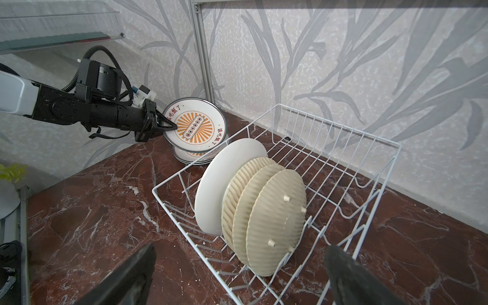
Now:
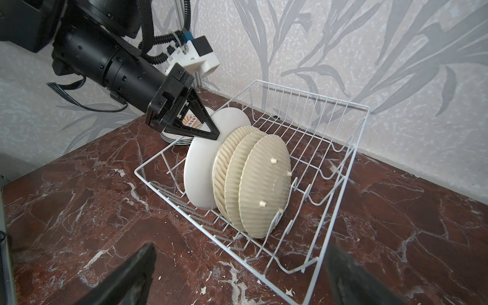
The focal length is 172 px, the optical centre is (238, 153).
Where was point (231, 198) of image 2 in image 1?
[239, 233]
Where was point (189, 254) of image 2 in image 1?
[196, 282]
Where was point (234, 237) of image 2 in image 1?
[242, 268]
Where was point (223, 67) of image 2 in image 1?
[236, 87]
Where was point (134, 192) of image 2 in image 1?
[146, 211]
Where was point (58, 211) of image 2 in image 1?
[75, 227]
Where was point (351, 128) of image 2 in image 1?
[367, 155]
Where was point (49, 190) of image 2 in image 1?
[68, 204]
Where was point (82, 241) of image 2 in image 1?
[94, 260]
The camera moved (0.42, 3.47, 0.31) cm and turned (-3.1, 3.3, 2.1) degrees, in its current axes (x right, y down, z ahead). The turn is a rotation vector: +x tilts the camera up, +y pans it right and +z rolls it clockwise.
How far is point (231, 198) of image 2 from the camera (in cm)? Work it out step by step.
Same point in image 1: (239, 233)
Lens distortion: small, but non-square pixels can throw off triangulation
Depth by eye ~ 26.6 cm
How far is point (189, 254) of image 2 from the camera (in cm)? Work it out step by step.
Same point in image 1: (196, 282)
Lens distortion: small, but non-square pixels can throw off triangulation
Depth by eye ~ 33.1 cm
